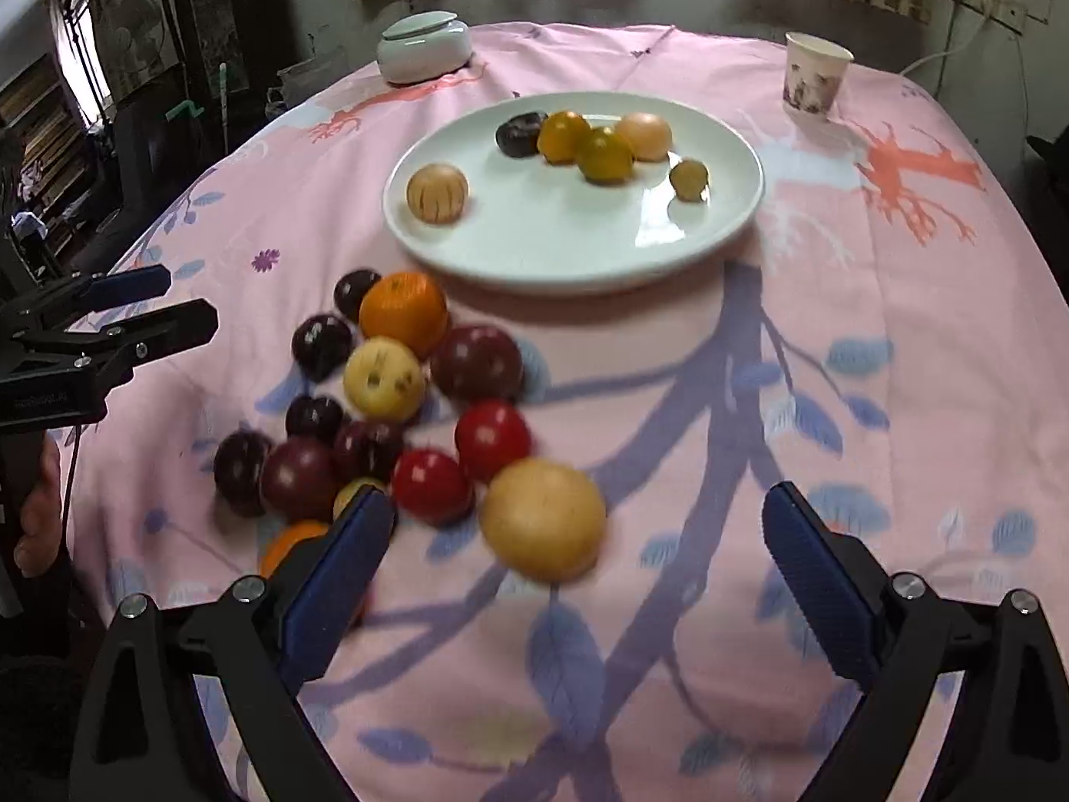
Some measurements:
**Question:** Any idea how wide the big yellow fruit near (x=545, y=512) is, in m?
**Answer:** 0.044 meters

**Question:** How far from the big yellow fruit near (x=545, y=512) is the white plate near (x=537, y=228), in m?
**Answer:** 0.195 meters

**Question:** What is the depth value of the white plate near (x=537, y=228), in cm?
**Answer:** 29.3 centimeters

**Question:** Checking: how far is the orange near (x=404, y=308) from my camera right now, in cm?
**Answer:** 21.7 centimeters

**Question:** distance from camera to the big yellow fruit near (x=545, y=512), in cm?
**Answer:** 15.2 centimeters

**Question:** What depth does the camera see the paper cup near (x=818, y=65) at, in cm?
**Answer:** 35.4 centimeters

